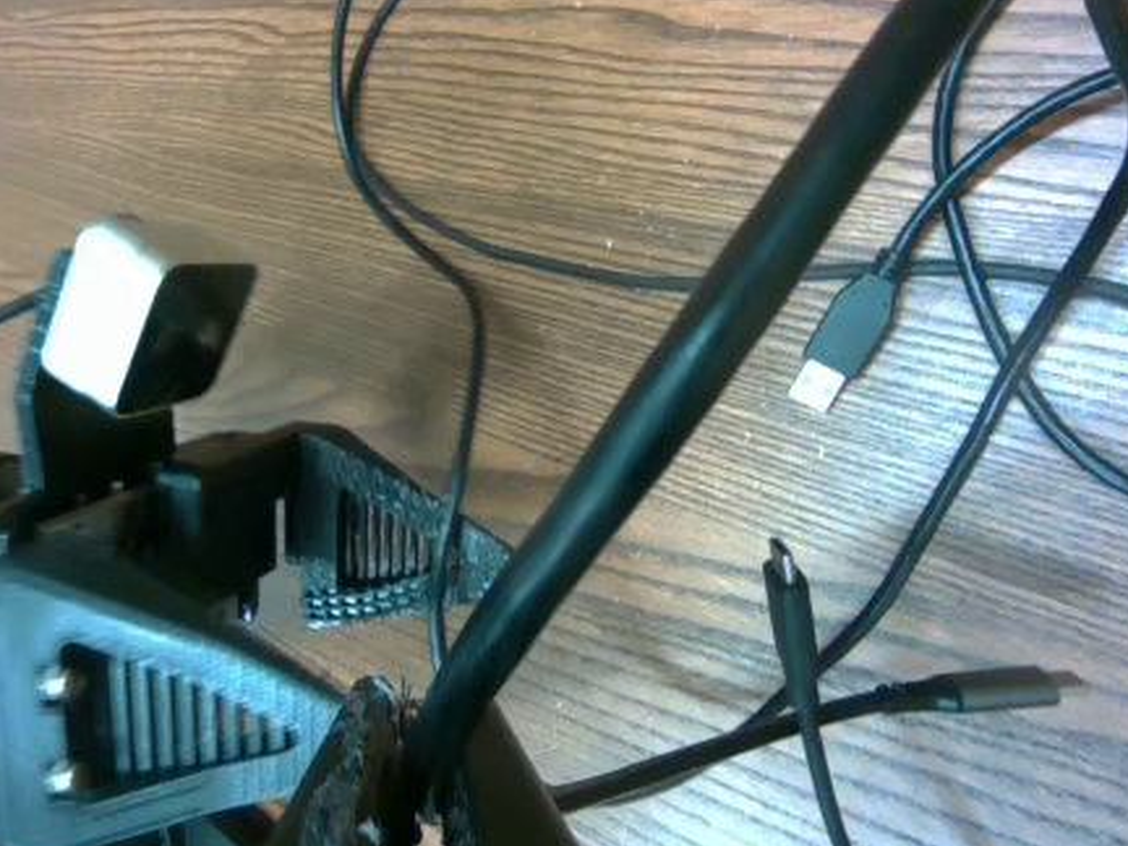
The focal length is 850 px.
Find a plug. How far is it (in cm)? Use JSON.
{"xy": [849, 332], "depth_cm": 24.0}
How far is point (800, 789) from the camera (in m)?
0.250
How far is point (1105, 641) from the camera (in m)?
0.207
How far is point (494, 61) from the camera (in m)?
0.322
